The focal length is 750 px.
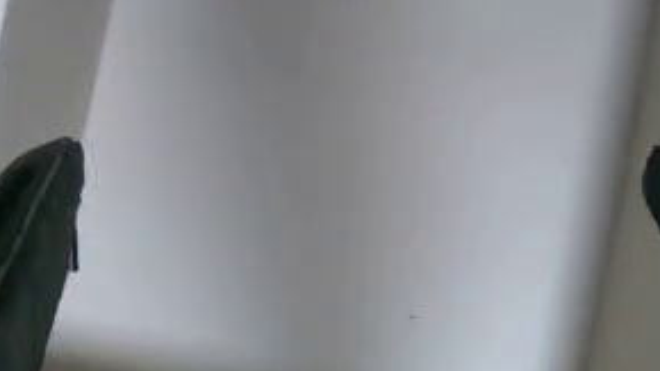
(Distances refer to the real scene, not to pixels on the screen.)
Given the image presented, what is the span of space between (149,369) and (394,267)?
0.162 meters

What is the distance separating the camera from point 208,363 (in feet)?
1.491

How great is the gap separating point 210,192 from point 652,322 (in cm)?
25.5

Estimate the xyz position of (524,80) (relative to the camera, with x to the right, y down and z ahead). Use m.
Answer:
(0.116, -0.063, 0.449)

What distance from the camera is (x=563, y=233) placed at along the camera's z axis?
45.3 cm

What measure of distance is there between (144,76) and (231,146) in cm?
6.6

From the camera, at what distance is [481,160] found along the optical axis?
17.82 inches

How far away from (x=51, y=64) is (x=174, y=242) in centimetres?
13.4

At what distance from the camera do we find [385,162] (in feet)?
1.487

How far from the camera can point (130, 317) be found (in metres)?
0.449

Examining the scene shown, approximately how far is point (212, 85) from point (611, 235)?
25.2 cm

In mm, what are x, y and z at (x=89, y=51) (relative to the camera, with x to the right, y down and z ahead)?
(-134, -75, 412)

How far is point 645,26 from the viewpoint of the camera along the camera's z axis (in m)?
0.424

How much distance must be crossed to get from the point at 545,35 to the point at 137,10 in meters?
0.242

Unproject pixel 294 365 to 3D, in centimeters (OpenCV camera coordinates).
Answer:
(-2.2, 11.0, 45.6)

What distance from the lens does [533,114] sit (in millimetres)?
451

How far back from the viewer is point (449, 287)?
455 millimetres

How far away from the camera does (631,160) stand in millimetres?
424
